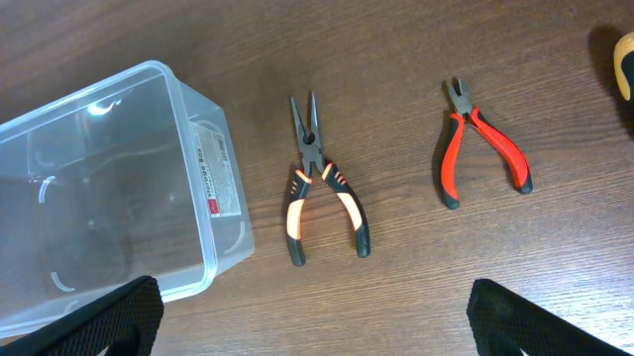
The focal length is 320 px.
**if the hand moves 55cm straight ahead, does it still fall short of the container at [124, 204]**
No

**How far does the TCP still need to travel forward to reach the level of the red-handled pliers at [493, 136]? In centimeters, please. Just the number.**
18.5

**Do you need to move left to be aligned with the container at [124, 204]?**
Yes

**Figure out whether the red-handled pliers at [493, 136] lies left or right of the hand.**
right

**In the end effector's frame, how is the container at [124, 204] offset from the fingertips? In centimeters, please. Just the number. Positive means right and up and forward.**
[-22.4, -11.4, 25.4]

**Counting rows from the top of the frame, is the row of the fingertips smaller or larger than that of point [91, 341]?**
Smaller

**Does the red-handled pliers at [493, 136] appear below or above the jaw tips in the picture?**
Above

